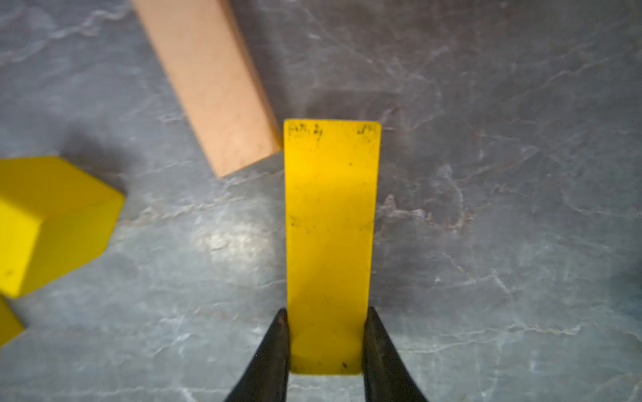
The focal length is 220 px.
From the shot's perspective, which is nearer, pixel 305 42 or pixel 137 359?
pixel 305 42

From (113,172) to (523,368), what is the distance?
0.208 metres

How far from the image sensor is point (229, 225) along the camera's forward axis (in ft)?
0.319

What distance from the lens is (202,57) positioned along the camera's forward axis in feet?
0.232

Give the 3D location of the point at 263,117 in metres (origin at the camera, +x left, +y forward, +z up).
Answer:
(0.019, 0.074, 0.024)

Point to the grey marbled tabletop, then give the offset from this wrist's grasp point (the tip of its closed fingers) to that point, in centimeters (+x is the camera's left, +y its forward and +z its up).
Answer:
(487, 208), offset (-6.9, 0.0, 4.5)

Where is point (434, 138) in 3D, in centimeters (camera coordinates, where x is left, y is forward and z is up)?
(-4.4, 8.9, 2.1)

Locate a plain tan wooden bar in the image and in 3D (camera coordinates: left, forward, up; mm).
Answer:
(208, 87), at (37, 73, 32)

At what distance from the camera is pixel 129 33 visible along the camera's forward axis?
82mm

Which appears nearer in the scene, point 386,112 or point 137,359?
point 386,112

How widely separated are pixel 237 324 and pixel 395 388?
77 millimetres

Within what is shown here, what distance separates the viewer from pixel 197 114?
0.075 metres

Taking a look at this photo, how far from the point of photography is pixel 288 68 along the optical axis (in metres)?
0.084

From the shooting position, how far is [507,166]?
0.301ft

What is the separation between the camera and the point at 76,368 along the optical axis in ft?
0.375

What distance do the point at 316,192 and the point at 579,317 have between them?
0.454 ft

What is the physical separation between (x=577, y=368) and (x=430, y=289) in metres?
0.088

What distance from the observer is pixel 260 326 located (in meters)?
0.108
